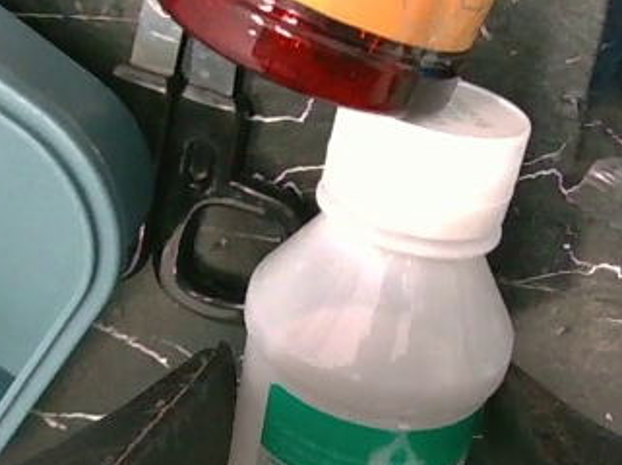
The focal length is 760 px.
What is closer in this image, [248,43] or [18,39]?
[248,43]

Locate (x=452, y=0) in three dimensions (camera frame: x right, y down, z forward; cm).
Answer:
(1.7, -2.7, 9.1)

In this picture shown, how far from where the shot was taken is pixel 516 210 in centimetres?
14.1

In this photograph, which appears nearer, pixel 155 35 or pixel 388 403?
pixel 388 403

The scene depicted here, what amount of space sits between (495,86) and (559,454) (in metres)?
0.066

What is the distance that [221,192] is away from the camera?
0.483 ft

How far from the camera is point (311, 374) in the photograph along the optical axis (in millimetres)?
112

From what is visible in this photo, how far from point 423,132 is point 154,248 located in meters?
0.073

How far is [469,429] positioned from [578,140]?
2.14 inches

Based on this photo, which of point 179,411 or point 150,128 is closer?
point 179,411

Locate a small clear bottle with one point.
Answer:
(371,390)

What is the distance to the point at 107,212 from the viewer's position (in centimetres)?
11.8

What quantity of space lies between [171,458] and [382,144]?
0.173 ft

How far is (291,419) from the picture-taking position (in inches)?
4.58

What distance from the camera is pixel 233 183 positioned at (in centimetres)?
14.6

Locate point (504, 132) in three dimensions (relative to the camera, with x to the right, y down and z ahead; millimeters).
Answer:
(27, -14, 107)

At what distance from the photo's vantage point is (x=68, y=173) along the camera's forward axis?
0.115 meters

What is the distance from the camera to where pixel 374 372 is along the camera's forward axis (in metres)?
0.110
